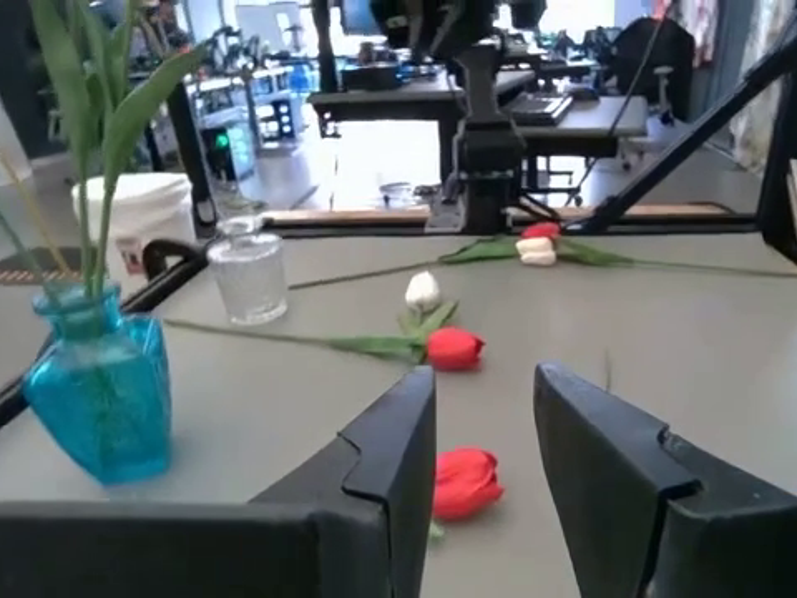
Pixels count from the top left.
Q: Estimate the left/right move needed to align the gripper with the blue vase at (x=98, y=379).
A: 0.203 meters to the left.
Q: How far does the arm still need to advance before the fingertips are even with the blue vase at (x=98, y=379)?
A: About 0.177 meters.
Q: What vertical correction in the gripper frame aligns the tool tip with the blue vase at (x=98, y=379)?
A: 0.090 meters down.
